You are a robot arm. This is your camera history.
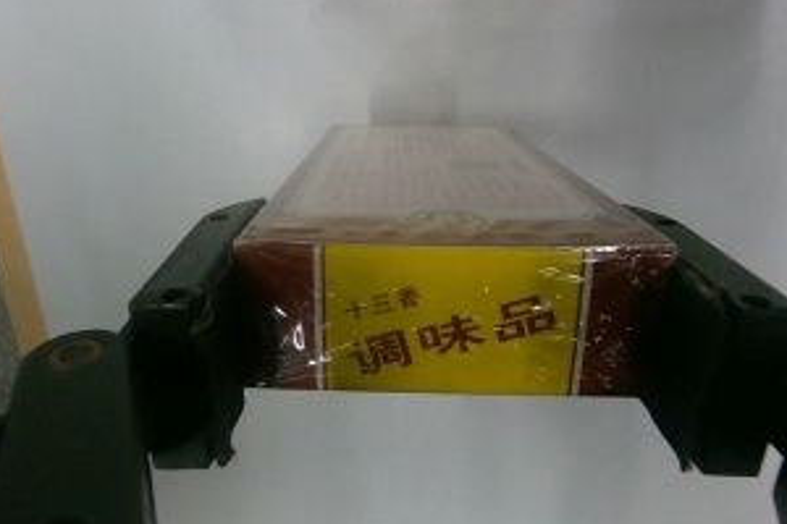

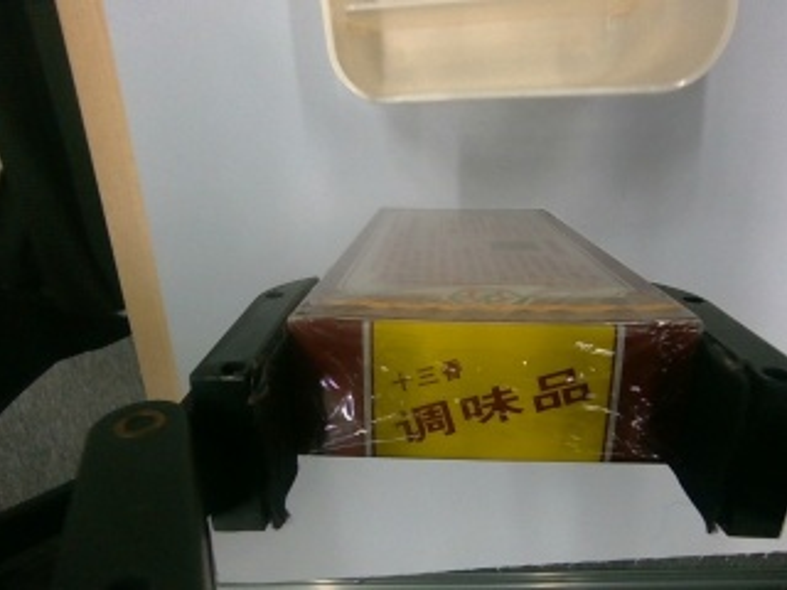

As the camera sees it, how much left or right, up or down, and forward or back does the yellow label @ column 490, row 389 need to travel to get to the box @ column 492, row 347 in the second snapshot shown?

0 mm right, then 5 mm up, then 1 mm back

